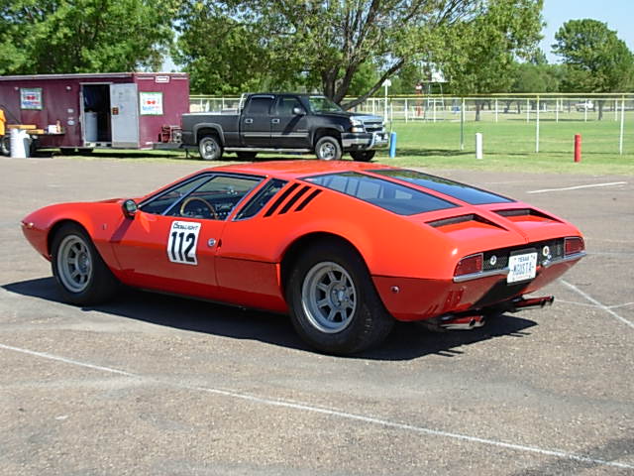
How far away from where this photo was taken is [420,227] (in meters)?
5.84

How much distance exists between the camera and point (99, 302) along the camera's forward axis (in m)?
7.79

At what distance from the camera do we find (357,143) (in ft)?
88.8

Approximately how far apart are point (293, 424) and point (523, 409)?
125 cm

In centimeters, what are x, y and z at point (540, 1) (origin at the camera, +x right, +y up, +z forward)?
(733, 776, 3108)

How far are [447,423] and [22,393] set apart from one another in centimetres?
244

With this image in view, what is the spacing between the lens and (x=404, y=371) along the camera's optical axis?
583 cm

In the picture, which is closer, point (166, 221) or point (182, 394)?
point (182, 394)

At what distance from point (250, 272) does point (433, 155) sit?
86.1ft

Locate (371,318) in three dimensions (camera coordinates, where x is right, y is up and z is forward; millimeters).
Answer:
(345, -506, 5938)

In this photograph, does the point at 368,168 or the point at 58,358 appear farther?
the point at 368,168

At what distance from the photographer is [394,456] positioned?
4.38 meters

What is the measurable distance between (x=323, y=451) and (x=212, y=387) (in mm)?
1248

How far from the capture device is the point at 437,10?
3080 cm

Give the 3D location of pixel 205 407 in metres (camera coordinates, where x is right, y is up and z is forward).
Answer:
(-0.61, -0.92, 5.14)

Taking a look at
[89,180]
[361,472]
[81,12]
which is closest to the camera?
[361,472]

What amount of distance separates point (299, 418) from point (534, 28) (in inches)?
1118

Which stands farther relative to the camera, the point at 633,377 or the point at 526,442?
the point at 633,377

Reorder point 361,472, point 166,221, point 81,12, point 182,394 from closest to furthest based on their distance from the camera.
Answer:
point 361,472 → point 182,394 → point 166,221 → point 81,12

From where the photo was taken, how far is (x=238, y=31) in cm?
3145

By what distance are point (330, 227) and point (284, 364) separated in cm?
92

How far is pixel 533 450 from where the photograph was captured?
14.6 feet

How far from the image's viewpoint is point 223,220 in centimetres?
680
